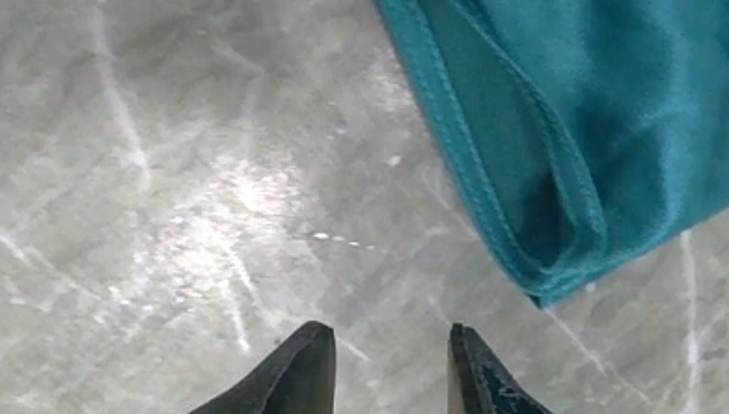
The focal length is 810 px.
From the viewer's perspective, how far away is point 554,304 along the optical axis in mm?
235

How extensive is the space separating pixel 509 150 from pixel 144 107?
0.088 meters

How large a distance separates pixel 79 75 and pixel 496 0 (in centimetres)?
9.4

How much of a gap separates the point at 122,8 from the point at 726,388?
22.6 centimetres

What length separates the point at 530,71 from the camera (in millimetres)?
194

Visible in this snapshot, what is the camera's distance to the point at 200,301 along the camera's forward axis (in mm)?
208

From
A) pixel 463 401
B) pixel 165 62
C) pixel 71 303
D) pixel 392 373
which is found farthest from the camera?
pixel 392 373

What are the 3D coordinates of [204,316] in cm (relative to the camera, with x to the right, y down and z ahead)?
(-4.1, 2.8, 21.0)

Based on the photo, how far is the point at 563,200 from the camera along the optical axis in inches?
7.90

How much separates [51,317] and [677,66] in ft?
0.544

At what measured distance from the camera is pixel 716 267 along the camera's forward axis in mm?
242

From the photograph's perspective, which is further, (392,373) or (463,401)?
(392,373)

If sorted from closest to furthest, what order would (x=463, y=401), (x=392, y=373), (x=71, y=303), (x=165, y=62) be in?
(x=463, y=401) < (x=165, y=62) < (x=71, y=303) < (x=392, y=373)

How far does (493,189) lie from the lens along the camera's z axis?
20.6 centimetres

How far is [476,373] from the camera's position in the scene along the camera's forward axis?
0.112 m

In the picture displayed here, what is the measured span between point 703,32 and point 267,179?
11.4 cm

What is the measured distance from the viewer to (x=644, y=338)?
249 mm

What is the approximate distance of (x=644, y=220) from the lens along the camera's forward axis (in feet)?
0.650

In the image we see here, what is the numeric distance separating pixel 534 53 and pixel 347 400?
0.111 meters

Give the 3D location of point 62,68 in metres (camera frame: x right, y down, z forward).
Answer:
(-0.063, -0.029, 0.175)

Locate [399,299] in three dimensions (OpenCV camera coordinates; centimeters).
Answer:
(1.0, 2.6, 22.1)

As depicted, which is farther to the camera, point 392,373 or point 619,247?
point 392,373

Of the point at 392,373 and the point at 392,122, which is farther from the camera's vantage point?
the point at 392,373
